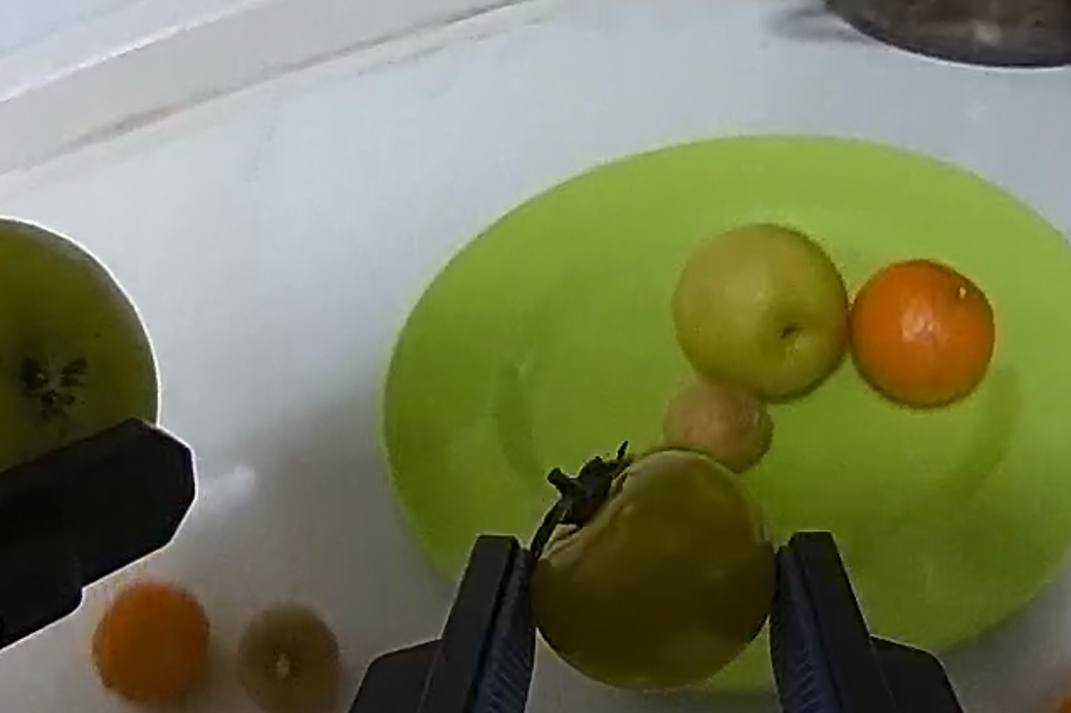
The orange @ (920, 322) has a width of 4.1 cm.
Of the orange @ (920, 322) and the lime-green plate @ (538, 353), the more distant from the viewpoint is the lime-green plate.
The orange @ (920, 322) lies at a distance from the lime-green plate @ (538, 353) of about 12.1 cm.
